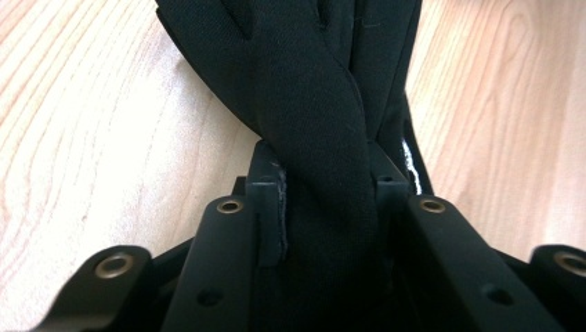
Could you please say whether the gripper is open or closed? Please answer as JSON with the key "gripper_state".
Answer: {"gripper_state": "closed"}
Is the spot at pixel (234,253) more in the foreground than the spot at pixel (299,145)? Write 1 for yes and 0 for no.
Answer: 1
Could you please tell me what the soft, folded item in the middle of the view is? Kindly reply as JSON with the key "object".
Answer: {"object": "piece of black fabric"}
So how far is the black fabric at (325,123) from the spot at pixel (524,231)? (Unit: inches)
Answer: 4.3 in
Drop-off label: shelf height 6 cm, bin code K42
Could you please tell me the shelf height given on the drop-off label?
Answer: The shelf height given on the label is 6 cm.
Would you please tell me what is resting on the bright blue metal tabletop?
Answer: The surface isn't bright blue metal; it is light with a wood grain, and a dark piece of fabric is resting on it.
